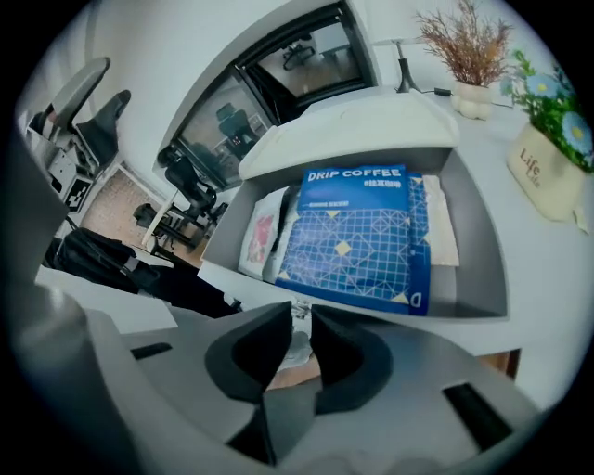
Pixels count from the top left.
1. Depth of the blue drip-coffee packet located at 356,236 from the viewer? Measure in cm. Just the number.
10.1
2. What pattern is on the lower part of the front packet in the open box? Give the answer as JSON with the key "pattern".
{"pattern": "a grid of pale geometric lines with diamond shapes"}
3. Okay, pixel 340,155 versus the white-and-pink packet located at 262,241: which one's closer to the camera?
pixel 340,155
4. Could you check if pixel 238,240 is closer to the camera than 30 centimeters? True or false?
true
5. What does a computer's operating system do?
It manages the computer's hardware and lets other programs run on it.
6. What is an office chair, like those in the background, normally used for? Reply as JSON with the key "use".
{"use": "sitting on, usually at a desk"}
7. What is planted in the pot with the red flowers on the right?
The flowers in the pot on the right are blue, not red, and they have green leaves around them.
